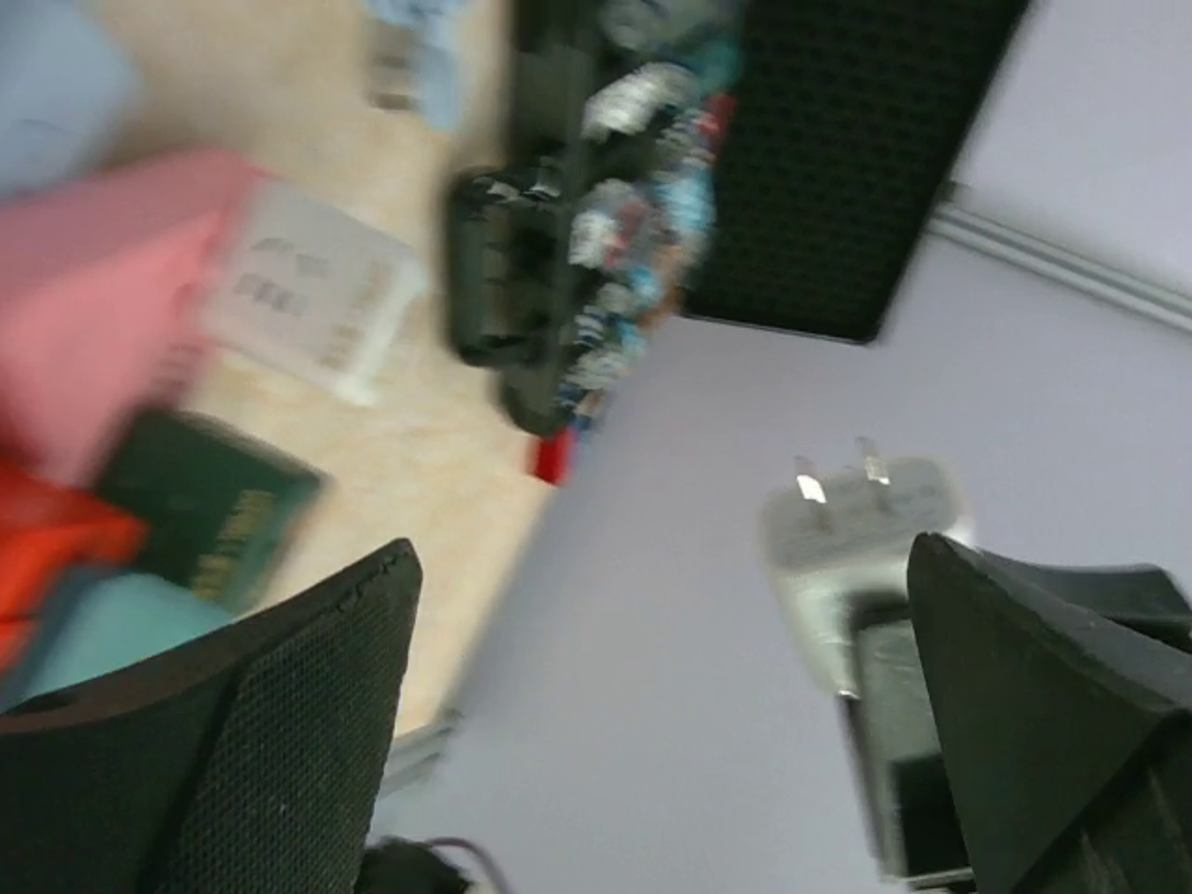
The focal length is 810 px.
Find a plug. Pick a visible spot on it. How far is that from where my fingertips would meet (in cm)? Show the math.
Where the fingertips would meet: at (668, 552), depth: about 14.9 cm
Plug: at (844, 520), depth: about 16.3 cm
Ahead = object depth - fingertip depth = 16.3 - 14.9 = 1.4 cm
Right of the fingertips: about 3.6 cm
Down from the fingertips: about -0.4 cm
Total distance = sqrt(ahead^2 + right^2 + down^2) = sqrt(1.4^2 + 3.6^2 + (-0.4)^2) = 3.9 cm
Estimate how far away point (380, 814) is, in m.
0.788
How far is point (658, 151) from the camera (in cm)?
55.4
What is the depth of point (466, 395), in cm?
57.5
